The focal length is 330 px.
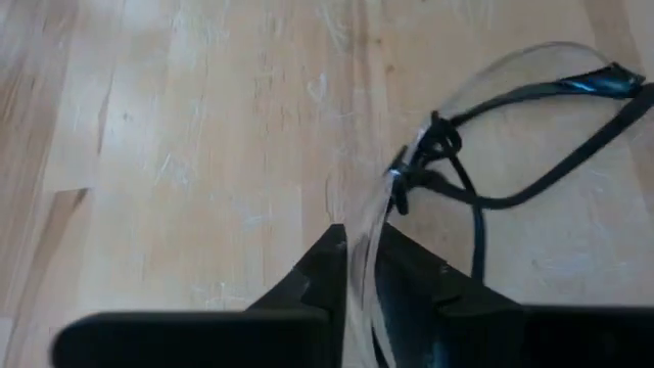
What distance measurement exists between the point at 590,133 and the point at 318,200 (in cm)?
11.3

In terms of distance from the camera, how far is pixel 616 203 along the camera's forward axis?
120 mm

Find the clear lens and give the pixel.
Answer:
(364, 276)

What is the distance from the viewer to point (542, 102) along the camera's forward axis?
13.7cm

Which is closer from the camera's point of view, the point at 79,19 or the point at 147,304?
the point at 147,304

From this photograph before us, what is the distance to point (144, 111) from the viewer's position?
0.20 m

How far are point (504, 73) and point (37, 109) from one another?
0.30 metres

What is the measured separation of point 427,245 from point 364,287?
1.22 inches

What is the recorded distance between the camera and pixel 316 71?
0.566 feet

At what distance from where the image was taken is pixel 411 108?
15.2cm

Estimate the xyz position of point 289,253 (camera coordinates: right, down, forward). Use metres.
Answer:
(-0.016, 0.033, 0.152)

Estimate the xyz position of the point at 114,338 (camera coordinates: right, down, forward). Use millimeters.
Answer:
(-22, 16, 34)

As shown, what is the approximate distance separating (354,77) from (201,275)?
4.86 inches

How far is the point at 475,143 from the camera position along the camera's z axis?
0.460 ft

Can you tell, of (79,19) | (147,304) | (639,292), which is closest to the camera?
(639,292)

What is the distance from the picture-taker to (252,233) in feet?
0.52

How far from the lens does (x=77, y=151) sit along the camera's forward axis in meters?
0.21

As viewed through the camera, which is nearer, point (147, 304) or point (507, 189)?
point (507, 189)
